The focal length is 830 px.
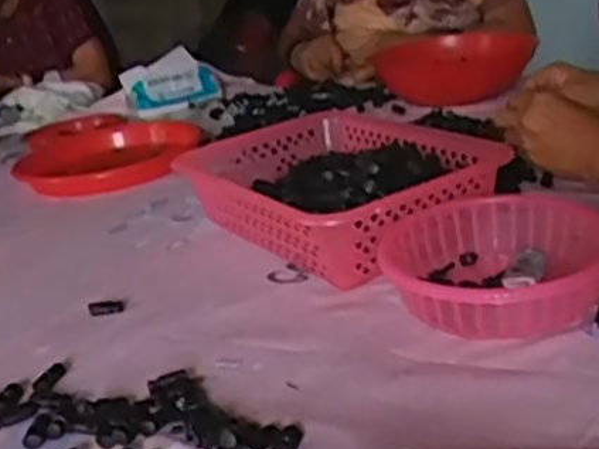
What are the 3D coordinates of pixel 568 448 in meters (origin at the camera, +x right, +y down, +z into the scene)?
(0.143, 0.119, 0.438)

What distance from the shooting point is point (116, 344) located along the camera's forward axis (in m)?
0.63

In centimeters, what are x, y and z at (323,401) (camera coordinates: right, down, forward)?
(1.5, 10.9, 50.9)

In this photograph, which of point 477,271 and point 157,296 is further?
point 157,296

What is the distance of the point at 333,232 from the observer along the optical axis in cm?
62.1

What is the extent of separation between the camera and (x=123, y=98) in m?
1.32

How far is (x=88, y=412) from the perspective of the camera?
20.93 inches

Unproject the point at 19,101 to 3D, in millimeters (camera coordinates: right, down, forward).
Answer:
(-487, -214, 1461)

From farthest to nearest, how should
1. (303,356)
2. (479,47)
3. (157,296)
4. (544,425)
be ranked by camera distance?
(479,47) > (157,296) > (303,356) > (544,425)

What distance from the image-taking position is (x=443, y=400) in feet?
1.64

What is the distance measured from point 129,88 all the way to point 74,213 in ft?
1.43

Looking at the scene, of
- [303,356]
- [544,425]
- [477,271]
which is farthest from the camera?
[477,271]

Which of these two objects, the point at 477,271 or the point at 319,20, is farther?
the point at 319,20

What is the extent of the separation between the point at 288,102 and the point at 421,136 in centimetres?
45.7

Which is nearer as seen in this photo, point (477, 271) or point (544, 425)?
point (544, 425)

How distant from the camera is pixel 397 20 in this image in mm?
1353

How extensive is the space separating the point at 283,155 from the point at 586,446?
0.50 metres

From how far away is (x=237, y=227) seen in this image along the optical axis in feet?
2.54

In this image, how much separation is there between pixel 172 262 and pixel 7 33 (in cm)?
113.0

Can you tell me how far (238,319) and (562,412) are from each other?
0.26m

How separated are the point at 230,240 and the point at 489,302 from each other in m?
0.33

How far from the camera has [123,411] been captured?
52.7cm

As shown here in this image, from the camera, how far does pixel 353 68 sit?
1.32m
